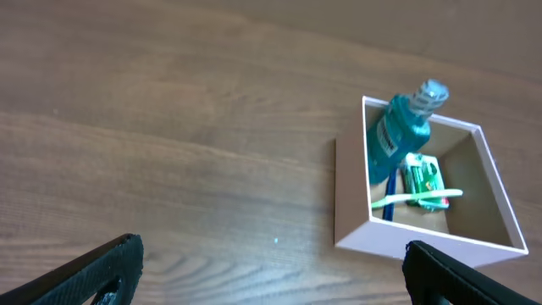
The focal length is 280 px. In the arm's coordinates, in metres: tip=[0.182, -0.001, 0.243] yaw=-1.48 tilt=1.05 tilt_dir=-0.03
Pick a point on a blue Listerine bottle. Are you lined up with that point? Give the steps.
Blue Listerine bottle: pixel (400, 132)
Where the gripper would land, going straight down: below the picture
Offset right in the picture: about 0.192 m
Offset up in the picture: about 0.185 m
Picture right, in the arm's axes = (cos(yaw), sin(yaw)) = (cos(-1.48), sin(-1.48)) = (0.091, -0.996)
Picture up, in the arm's axes = (-sin(yaw), cos(yaw)) = (0.996, 0.091)
Move = offset right * picture right + offset up * picture up = 0.192 * (0.091, -0.996) + 0.185 * (0.996, 0.091) = (0.202, -0.174) m
New position = tip + move = (0.182, -0.001) + (0.202, -0.174) = (0.384, -0.175) m
Length of the move = sqrt(0.202^2 + (-0.174)^2) = 0.267 m
Lined up (within 0.02 m)? 0.267 >= 0.02, so no
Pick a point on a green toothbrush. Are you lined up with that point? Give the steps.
Green toothbrush: pixel (390, 199)
Where the gripper would land, going straight down: below the picture
Offset right in the picture: about 0.228 m
Offset up in the picture: about 0.141 m
Picture right, in the arm's axes = (cos(yaw), sin(yaw)) = (cos(-1.48), sin(-1.48)) = (0.091, -0.996)
Picture up, in the arm's axes = (-sin(yaw), cos(yaw)) = (0.996, 0.091)
Move = offset right * picture right + offset up * picture up = 0.228 * (0.091, -0.996) + 0.141 * (0.996, 0.091) = (0.161, -0.214) m
New position = tip + move = (0.182, -0.001) + (0.161, -0.214) = (0.343, -0.215) m
Length of the move = sqrt(0.161^2 + (-0.214)^2) = 0.268 m
Lined up (within 0.02 m)? 0.268 >= 0.02, so no
